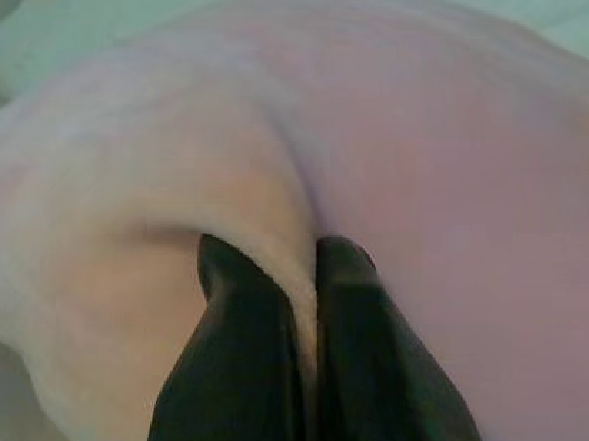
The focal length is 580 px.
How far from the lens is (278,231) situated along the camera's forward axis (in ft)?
0.28

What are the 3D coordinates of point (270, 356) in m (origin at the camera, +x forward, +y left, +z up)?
(0.067, 0.003, -0.015)

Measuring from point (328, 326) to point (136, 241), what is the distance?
0.05 m

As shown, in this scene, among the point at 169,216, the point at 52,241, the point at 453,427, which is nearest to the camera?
the point at 453,427

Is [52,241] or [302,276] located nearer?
[302,276]

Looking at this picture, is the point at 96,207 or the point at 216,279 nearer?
the point at 216,279

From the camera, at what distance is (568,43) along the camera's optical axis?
31.8 cm

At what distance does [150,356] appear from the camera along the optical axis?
103 millimetres

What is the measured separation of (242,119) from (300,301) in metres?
0.06

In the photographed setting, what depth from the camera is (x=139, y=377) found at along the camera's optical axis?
0.336ft

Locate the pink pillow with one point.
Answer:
[382,196]

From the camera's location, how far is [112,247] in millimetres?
109

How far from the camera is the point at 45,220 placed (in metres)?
0.12

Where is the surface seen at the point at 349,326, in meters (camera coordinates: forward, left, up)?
(0.071, -0.006, -0.013)

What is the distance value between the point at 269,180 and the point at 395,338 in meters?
0.04

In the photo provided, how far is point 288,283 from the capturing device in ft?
0.26

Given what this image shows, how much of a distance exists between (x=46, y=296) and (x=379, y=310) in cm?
7.8

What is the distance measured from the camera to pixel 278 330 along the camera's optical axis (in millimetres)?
70
